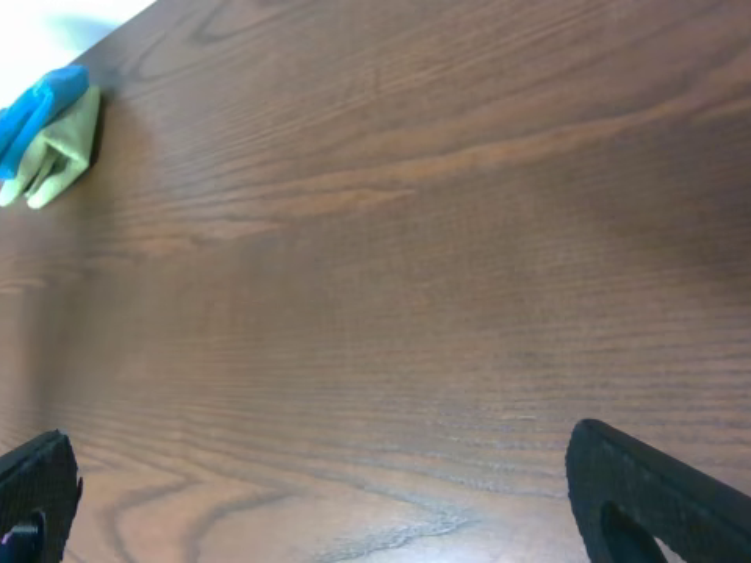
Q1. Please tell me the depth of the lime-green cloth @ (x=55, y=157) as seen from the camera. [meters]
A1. About 0.572 meters.

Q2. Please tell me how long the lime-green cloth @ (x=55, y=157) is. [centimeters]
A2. About 15.8 centimeters.

